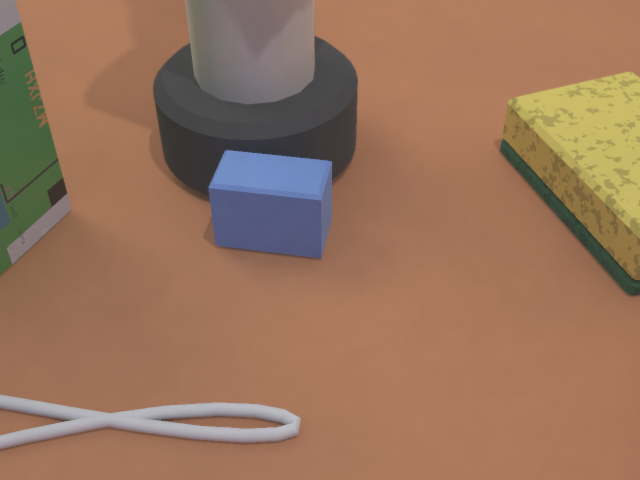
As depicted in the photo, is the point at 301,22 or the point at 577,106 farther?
the point at 577,106

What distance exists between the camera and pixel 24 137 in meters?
0.27

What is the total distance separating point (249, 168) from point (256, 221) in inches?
0.69

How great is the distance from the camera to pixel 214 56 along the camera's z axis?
28.3cm

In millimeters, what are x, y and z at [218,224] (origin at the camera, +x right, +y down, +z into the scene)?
(-34, -5, 281)

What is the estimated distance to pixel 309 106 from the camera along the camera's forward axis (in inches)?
11.42

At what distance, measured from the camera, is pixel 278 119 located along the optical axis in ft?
0.93

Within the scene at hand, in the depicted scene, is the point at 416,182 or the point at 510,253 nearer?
the point at 510,253

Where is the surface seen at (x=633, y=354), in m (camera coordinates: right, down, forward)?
(0.094, 0.034, 0.253)

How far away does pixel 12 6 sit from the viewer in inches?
9.80

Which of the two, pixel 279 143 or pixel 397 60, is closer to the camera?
pixel 279 143

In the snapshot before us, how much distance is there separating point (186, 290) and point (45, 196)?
61mm

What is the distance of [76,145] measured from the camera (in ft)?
1.09

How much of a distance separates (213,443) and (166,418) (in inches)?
0.62

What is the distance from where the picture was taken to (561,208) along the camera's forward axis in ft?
0.97

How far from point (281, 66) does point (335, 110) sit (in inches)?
0.96

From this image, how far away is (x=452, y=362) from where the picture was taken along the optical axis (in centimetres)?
25.1
